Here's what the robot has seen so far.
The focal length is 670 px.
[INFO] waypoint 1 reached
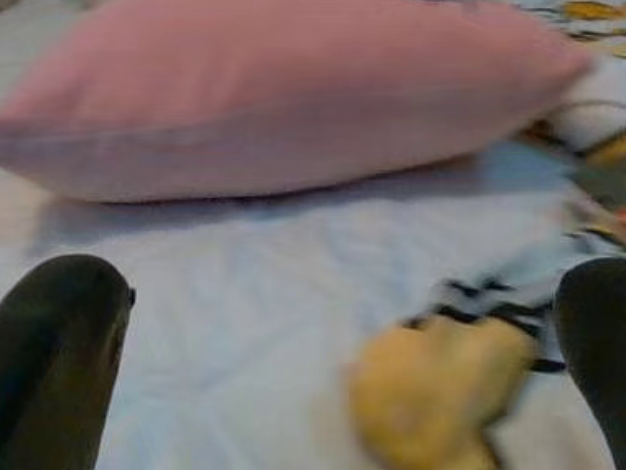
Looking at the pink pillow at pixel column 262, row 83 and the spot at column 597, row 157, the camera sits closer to the pink pillow at pixel column 262, row 83.
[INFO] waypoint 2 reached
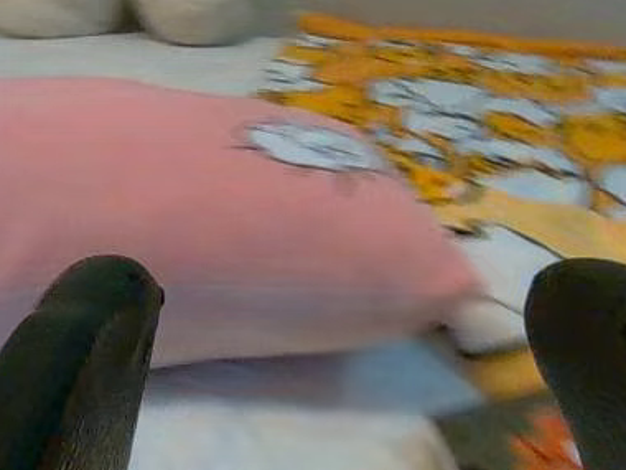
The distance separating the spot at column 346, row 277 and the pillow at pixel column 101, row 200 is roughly 4.9 in.
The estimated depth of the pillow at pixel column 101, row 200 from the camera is 12.7 in.
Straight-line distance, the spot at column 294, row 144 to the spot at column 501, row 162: 15.2 in.
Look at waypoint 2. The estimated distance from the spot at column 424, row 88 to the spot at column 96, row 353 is 35.1 in.
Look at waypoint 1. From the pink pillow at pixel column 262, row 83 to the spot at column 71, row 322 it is 13.5 in.
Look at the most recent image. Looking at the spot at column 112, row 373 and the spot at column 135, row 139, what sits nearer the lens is the spot at column 112, row 373.
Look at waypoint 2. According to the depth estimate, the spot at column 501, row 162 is 27.6 in from the camera.
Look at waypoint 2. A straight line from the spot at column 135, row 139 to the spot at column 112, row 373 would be 11.4 in long.
